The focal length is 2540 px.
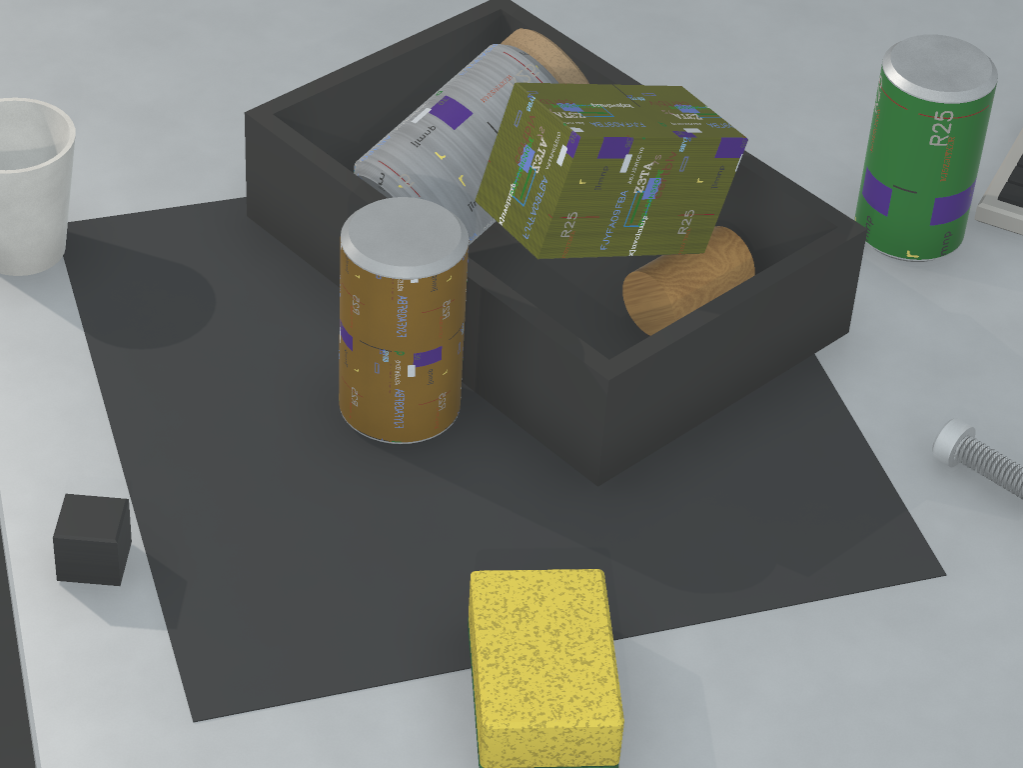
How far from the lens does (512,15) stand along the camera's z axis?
1.543 m

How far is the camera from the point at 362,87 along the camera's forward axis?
4.907ft

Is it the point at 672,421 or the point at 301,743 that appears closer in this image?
the point at 301,743

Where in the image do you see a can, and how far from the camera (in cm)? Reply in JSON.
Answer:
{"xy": [925, 146], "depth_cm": 144.4}

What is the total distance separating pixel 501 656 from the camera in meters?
1.198

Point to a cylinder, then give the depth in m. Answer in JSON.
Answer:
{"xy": [686, 281], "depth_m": 1.414}

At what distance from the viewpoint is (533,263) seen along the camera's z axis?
1478mm

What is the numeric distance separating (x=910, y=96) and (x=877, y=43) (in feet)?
0.846

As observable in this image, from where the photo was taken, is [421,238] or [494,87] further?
[494,87]

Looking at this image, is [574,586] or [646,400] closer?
[574,586]

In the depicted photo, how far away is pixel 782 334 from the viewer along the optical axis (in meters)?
1.397

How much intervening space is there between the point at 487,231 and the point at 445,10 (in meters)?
0.242

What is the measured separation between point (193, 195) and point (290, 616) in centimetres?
35.1

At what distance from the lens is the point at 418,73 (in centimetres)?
152.5

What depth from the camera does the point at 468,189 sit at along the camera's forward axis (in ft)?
4.605

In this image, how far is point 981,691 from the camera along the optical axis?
1.249 m

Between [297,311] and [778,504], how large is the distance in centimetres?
30.0

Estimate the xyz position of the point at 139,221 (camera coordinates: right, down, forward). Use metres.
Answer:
(-0.219, -0.096, 1.493)

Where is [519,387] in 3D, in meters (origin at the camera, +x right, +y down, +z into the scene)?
(0.005, 0.002, 1.359)
